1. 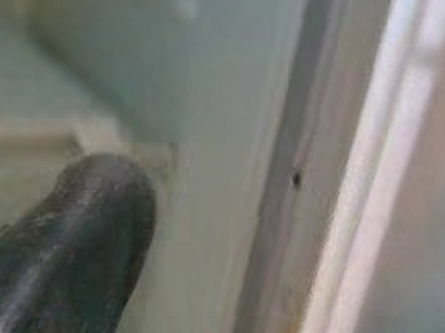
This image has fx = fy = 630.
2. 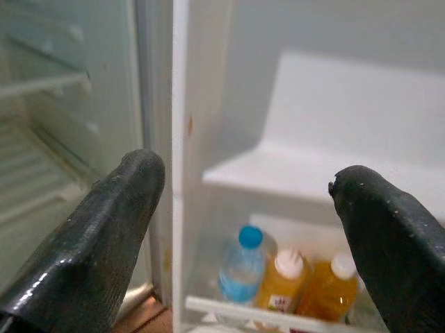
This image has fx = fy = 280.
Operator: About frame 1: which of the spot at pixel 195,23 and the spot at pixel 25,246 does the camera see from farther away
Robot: The spot at pixel 195,23.
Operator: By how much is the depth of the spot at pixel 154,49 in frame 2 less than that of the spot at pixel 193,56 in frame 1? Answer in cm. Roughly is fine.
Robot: 15 cm.
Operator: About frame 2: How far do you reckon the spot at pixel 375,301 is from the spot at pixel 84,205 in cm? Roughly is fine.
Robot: Around 8 cm.
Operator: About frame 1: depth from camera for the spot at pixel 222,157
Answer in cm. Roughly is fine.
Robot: Around 40 cm.
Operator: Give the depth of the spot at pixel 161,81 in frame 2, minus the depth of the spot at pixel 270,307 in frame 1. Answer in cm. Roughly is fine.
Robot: -11 cm.
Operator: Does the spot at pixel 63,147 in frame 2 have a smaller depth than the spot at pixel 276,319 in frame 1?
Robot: No.
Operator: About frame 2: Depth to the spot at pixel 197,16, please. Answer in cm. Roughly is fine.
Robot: Around 19 cm.
